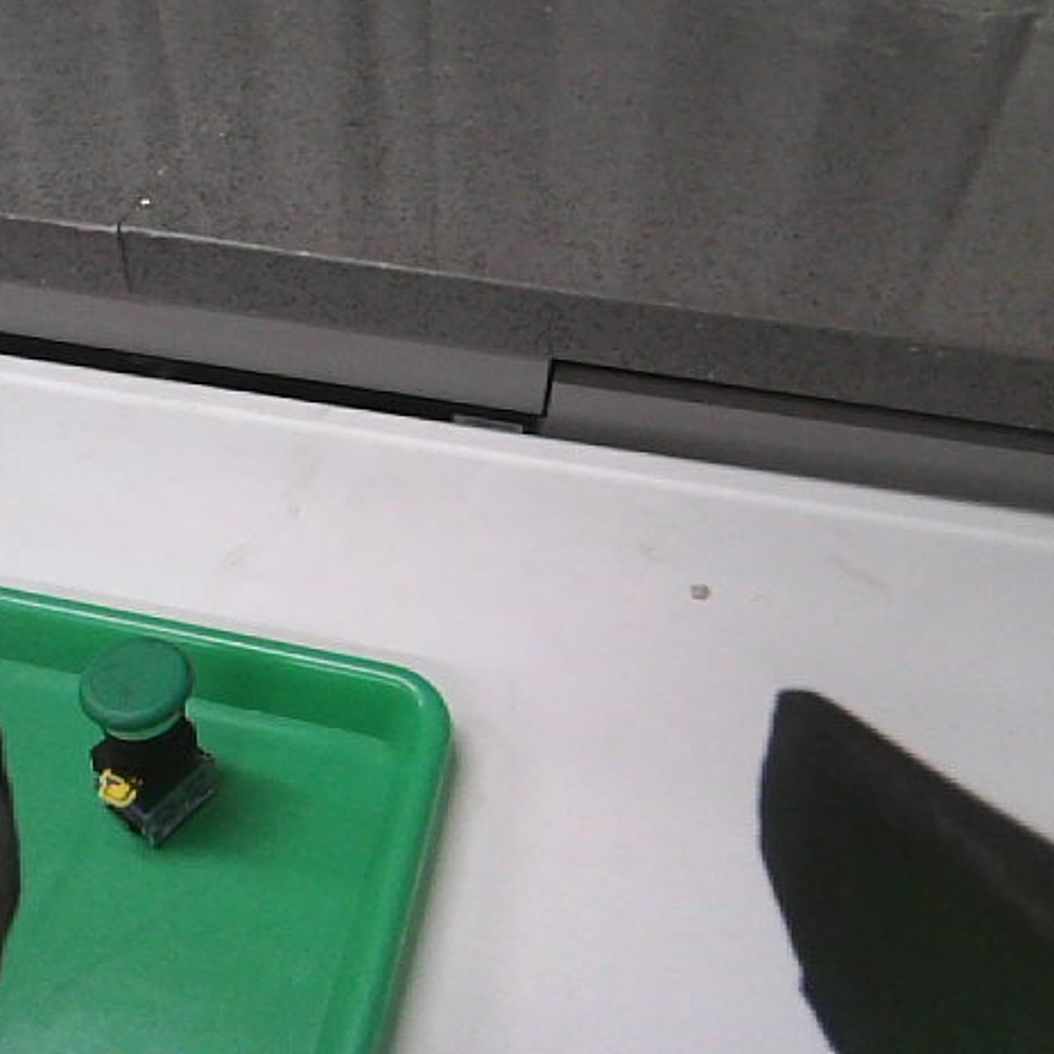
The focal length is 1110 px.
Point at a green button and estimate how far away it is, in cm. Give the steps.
Pixel: (139, 681)
Opposite edges: (100, 723), (175, 648)
Span in pixels = sqrt((175 - 100)**2 + (723 - 648)**2) = 106 px
Physical span ~ 3.6 cm
Distance = focal length * physical span / span in pixels = 1110 * 3.6 / 106 = 37.7 cm
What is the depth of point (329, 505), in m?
0.561
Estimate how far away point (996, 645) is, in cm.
50.3
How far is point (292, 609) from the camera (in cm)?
50.9
